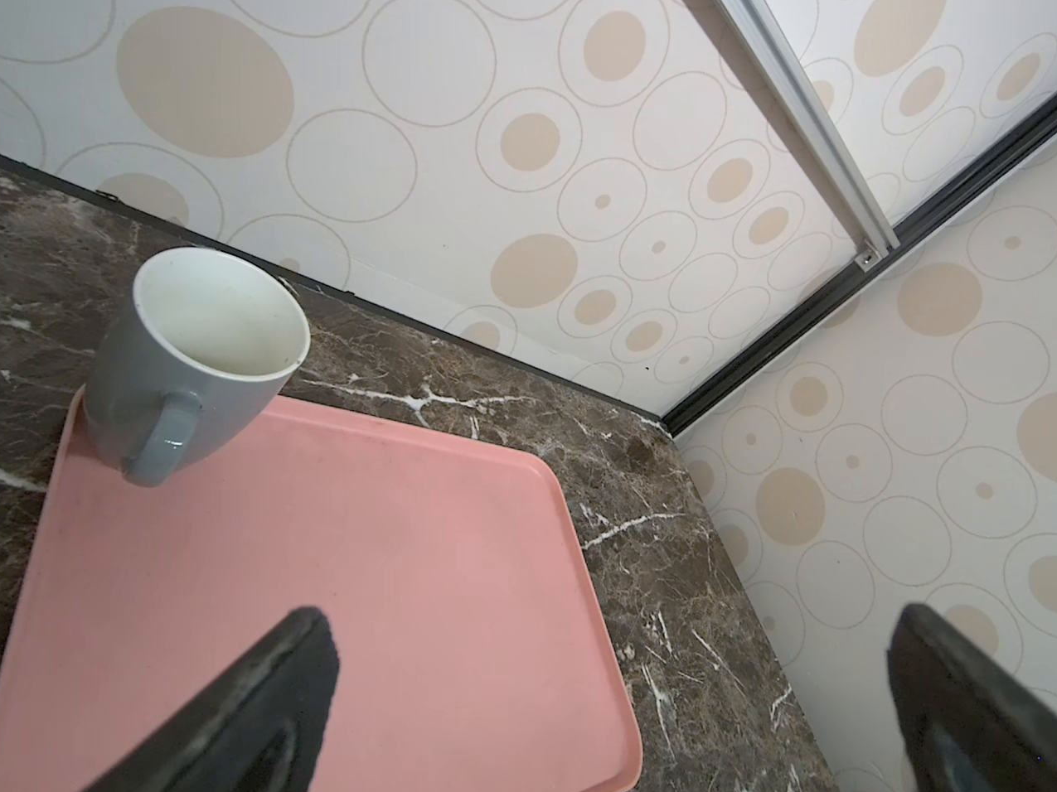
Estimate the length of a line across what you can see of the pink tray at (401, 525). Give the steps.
True size ≈ 37.5 cm
Opposite edges: (16, 609), (598, 609)
Apparent size = 598 − 16 = 582 px
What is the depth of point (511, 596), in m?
0.443
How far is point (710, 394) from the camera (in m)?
0.944
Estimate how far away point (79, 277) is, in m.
0.346
